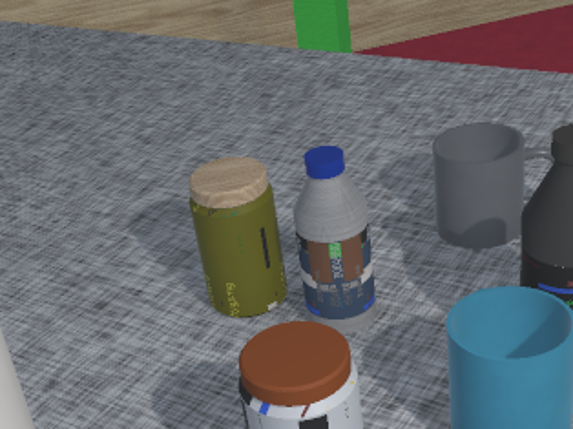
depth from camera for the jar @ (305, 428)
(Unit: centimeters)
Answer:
Its depth is about 56.5 centimeters.
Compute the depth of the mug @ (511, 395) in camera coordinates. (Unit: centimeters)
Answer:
The depth is 60.7 centimeters.
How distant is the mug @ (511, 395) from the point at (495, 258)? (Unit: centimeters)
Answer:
About 27.4 centimeters, straight-line.
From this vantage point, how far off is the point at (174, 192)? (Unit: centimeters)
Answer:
That's 105.2 centimeters.
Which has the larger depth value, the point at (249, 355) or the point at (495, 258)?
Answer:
I think the point at (495, 258).
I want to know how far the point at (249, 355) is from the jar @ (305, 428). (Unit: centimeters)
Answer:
Roughly 5.6 centimeters in a straight line.
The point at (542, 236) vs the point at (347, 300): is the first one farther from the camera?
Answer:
No
